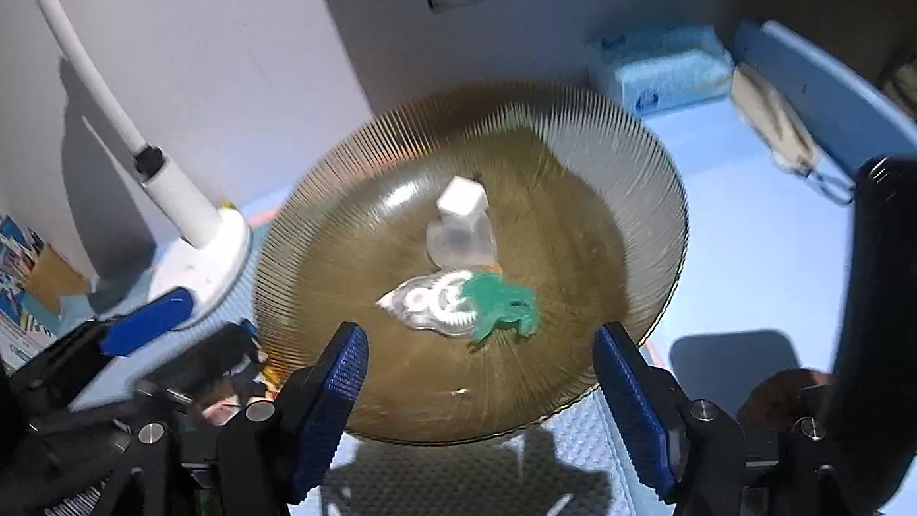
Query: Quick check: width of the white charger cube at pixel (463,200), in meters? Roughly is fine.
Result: Around 0.04 metres
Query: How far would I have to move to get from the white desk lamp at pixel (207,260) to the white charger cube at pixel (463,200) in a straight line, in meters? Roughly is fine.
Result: Around 0.29 metres
